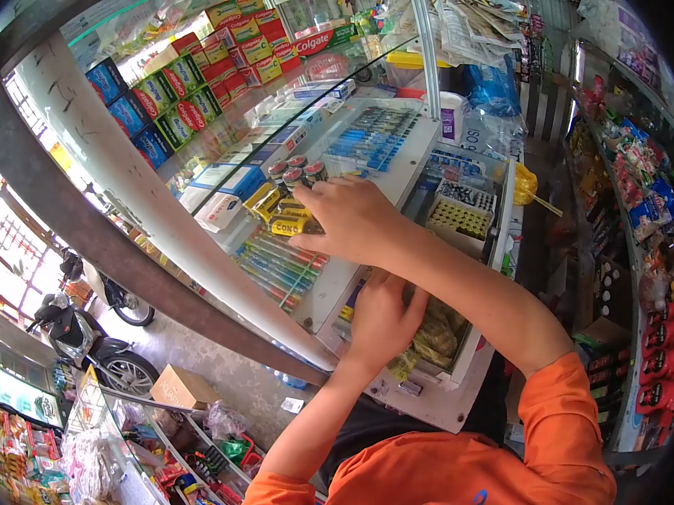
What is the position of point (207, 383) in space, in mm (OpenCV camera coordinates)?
(-810, 841, 1356)

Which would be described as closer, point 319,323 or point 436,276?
point 436,276

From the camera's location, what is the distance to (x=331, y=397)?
11.10 inches

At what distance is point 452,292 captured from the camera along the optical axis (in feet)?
0.76

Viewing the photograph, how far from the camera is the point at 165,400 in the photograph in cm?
105.3

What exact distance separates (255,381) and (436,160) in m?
1.46

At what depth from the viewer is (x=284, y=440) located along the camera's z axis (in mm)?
266

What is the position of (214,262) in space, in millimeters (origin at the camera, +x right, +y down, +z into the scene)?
(-77, 6, 151)

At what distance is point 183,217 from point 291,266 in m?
0.24

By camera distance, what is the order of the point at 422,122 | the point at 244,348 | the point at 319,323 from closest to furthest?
the point at 244,348 < the point at 319,323 < the point at 422,122

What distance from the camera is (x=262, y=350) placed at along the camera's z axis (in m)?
0.18

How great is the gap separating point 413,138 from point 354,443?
0.65 meters

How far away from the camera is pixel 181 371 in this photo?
4.138 feet

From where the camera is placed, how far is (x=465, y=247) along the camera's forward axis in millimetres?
399

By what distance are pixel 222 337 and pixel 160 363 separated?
6.298 ft

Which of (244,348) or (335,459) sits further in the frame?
(335,459)

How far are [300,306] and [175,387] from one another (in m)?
1.32

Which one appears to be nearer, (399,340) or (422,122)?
(399,340)

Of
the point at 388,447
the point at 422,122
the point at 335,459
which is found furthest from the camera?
the point at 422,122

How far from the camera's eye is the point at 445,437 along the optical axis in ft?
1.17

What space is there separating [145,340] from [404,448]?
210.4cm

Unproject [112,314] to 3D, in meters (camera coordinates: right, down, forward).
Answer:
(-2.569, 0.728, 2.087)

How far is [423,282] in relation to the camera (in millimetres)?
239
